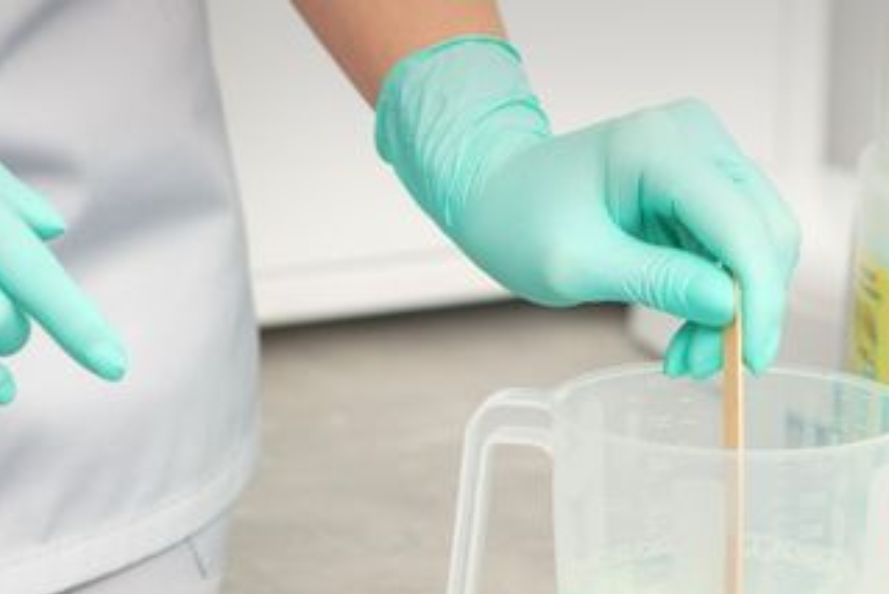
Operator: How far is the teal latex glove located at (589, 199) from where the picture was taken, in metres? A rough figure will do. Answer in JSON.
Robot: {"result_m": 1.4}
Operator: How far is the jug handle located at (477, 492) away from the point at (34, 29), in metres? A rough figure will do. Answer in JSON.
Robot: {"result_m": 0.2}
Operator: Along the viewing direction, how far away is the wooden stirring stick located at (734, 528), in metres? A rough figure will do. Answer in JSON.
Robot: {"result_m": 1.3}
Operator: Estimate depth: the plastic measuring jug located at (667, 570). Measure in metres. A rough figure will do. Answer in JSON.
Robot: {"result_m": 1.3}
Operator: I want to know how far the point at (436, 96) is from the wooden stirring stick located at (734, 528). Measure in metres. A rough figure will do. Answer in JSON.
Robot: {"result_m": 0.2}
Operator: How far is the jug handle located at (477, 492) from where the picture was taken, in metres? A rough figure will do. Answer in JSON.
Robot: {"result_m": 1.4}
